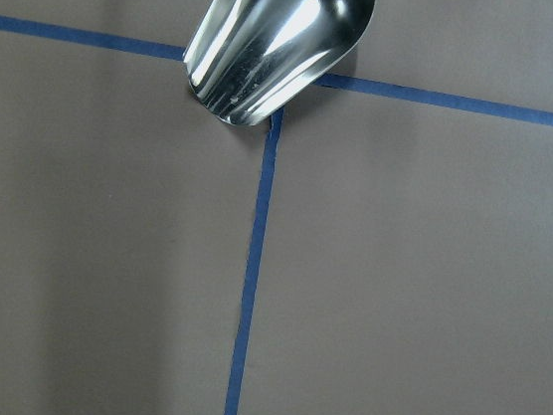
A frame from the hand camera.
At what distance from the camera does point 146,92 appear, in centimetres? Digits only.
34.2
Is the camera more than 18 cm away from point 97,204?
Yes
Estimate the camera's range to point 109,6. Report lengths in centimetres. Digits only.
33.7
Along the viewing direction, how far away is point 160,375, in centimetres? Digits only.
35.5
If you stretched a string from point 160,375 straight to point 371,313, how long would it be, in centimetres? Digits only.
17.0
Along the viewing direction, how far away is point 459,170, in centimetres? Digits only.
35.9
